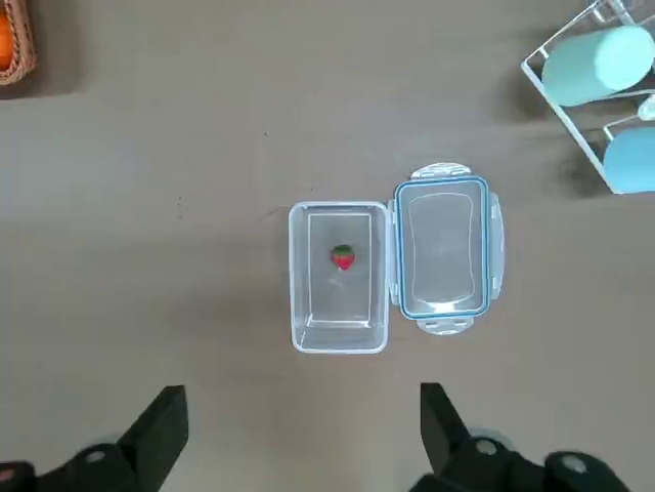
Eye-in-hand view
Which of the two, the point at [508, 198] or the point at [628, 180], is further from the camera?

The point at [508, 198].

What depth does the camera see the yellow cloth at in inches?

Not in this picture.

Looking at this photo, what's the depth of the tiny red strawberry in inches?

21.8 inches.

